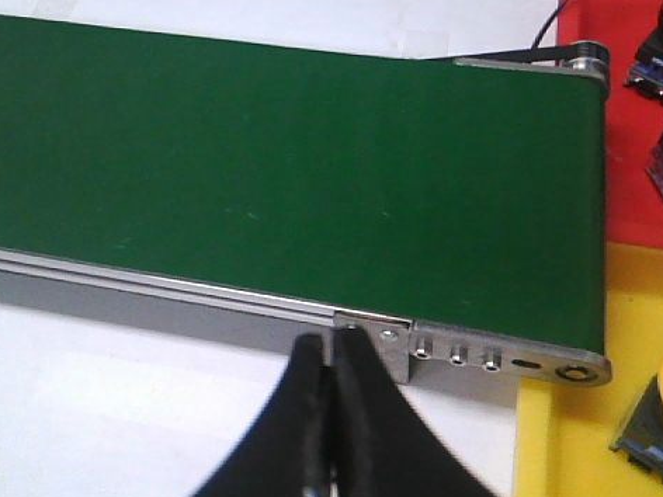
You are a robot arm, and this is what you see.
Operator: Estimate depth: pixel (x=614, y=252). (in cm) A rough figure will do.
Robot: Maybe 35 centimeters.
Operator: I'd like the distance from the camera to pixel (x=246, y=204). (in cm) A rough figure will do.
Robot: Its depth is about 33 centimeters.
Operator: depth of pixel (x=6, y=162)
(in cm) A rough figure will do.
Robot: The depth is 35 centimeters.
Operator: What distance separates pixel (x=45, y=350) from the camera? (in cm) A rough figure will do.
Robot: 37 centimeters or so.
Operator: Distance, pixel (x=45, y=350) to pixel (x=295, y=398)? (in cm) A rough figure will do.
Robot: Just about 32 centimeters.
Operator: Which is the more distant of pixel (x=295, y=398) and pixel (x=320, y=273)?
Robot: Pixel (x=320, y=273) lies farther out.
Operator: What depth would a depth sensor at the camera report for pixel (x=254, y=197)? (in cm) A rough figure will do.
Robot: 33 centimeters from the camera.
